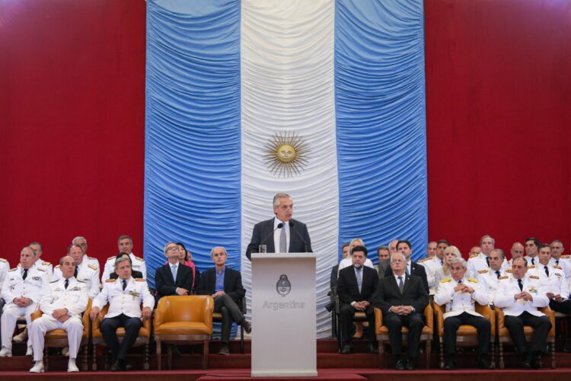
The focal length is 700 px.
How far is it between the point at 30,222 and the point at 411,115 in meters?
5.25

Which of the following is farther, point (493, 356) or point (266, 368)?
point (493, 356)

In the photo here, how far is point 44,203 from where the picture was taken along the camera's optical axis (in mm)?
9266

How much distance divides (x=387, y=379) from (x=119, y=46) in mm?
5928

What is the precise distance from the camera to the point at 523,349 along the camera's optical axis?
6.68 m

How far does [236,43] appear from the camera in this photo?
9.41 m

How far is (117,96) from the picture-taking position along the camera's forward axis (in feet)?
31.1

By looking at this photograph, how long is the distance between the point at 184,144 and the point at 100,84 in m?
1.43

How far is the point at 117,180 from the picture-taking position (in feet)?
30.7

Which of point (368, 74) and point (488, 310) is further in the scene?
point (368, 74)

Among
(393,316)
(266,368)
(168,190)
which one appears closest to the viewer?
(266,368)

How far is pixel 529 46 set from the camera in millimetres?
9750

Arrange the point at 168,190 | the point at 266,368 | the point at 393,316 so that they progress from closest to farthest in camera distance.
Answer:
the point at 266,368
the point at 393,316
the point at 168,190

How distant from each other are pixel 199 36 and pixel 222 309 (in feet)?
13.0

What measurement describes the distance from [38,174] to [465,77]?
5.92 metres

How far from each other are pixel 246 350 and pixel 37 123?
169 inches

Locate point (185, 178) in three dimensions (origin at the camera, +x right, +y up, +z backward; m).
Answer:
(-1.32, 0.16, -9.23)

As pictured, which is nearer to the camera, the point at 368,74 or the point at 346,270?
the point at 346,270

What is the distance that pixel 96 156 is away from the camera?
938cm

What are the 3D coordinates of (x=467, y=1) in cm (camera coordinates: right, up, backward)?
(253, 263, -977)

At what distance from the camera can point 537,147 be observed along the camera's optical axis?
31.6ft

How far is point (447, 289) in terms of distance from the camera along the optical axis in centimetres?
687

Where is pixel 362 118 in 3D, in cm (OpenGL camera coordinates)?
(102, 96, -939)
